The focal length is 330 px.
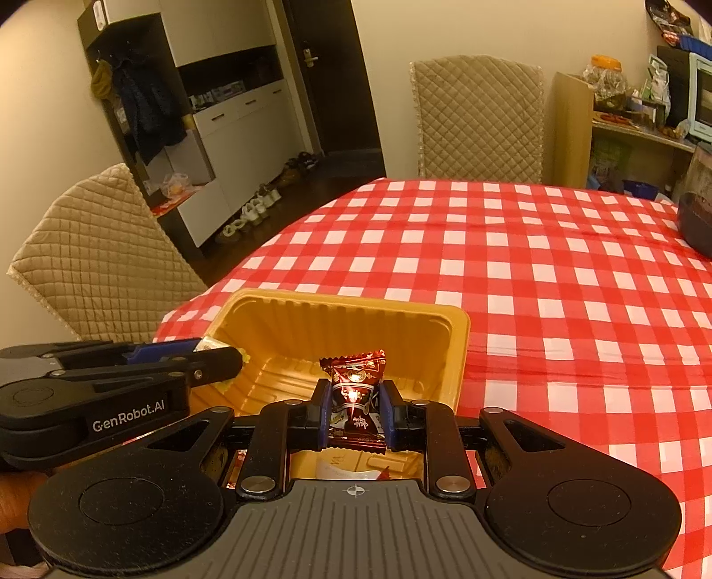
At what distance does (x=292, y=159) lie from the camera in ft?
9.057

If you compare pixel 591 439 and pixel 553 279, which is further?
pixel 553 279

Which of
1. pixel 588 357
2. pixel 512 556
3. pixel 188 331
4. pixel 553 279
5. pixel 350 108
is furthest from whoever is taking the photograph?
pixel 350 108

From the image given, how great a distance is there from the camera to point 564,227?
1.245 ft

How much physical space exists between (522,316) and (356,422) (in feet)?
0.797

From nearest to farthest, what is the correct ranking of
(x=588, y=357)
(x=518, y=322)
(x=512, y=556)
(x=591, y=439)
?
(x=512, y=556), (x=591, y=439), (x=588, y=357), (x=518, y=322)

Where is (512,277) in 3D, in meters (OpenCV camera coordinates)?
(0.175, -0.034, 0.341)

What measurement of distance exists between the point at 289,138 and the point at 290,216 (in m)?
1.005

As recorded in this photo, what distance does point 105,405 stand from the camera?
0.085 metres

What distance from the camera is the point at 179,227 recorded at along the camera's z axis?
6.073 feet

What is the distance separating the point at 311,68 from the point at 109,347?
3237 millimetres

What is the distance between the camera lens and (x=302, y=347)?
1.001 ft

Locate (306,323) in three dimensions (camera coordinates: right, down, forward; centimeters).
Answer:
(-4.2, 1.3, 28.7)

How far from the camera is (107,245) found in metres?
0.660

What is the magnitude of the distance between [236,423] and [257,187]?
2.635 metres

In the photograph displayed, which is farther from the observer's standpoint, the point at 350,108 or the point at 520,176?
the point at 350,108

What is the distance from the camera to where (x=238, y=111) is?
204.4 centimetres

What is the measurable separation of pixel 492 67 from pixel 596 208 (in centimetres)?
68.7

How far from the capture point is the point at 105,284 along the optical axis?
65.5cm

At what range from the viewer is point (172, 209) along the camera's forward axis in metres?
1.764

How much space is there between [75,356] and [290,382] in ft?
0.640

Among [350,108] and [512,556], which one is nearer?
[512,556]

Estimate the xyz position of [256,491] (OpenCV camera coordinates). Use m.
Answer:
(-0.019, 0.035, 0.054)
